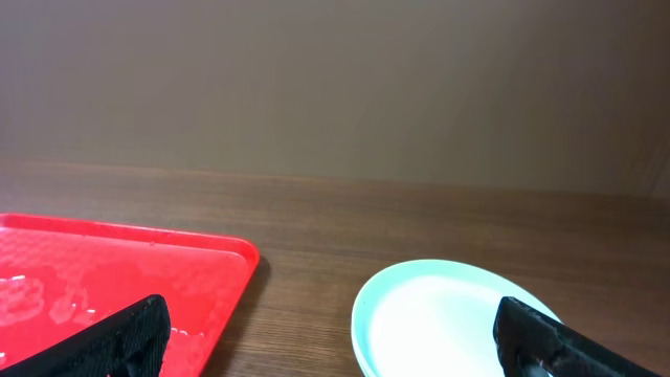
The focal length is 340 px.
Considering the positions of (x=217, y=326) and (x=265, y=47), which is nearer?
(x=217, y=326)

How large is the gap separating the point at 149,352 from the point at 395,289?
287 mm

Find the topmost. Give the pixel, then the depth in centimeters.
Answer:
[440,315], 32.6 centimeters

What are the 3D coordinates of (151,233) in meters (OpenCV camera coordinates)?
(-0.231, 0.058, 0.431)

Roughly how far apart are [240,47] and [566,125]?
1.819 ft

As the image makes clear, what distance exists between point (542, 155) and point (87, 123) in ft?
2.726

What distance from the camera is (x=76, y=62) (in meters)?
0.586

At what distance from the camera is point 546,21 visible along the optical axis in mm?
500

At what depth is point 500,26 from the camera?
1.665 feet

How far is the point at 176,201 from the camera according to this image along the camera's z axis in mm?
533

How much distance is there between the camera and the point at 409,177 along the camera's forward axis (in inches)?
24.53

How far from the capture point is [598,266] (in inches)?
16.38

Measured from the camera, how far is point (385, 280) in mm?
339

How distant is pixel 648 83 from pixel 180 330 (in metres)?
0.727

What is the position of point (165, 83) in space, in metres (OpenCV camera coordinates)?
(-0.288, -0.180, 0.586)

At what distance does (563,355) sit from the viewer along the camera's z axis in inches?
2.65

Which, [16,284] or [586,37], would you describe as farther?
[586,37]
